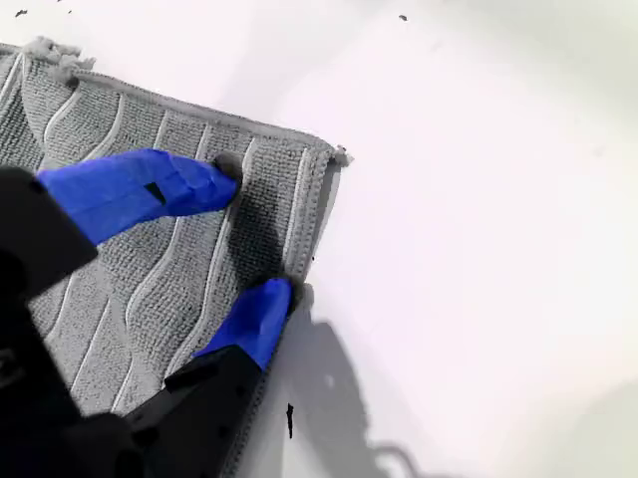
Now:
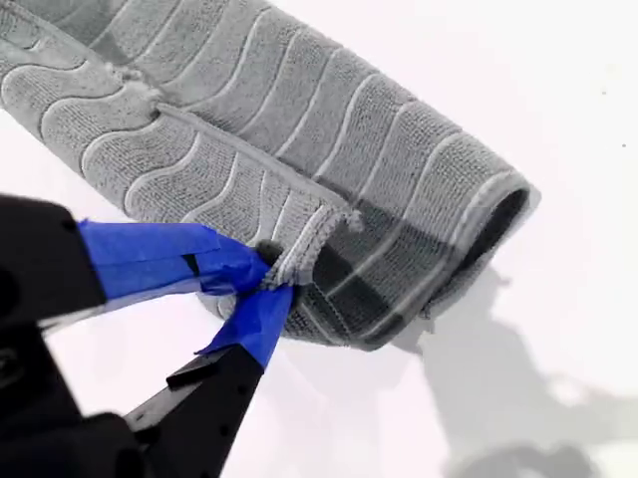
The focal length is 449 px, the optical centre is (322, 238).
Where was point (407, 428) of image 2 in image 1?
out of view
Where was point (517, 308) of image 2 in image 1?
out of view
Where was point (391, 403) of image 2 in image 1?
out of view
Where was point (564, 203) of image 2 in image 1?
out of view
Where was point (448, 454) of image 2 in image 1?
out of view
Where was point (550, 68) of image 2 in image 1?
out of view
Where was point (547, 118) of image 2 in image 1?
out of view
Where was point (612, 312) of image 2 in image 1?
out of view
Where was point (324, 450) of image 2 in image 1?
out of view
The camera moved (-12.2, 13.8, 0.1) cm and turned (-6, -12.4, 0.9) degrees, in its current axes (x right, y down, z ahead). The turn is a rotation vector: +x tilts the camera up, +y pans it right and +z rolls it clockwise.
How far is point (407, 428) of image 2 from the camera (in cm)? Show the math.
Same point in image 1: out of view, so can't triangulate
Depth by eye ~ 20.8 cm
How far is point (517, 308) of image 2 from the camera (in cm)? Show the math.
Same point in image 1: out of view, so can't triangulate
Depth by eye ~ 18.4 cm
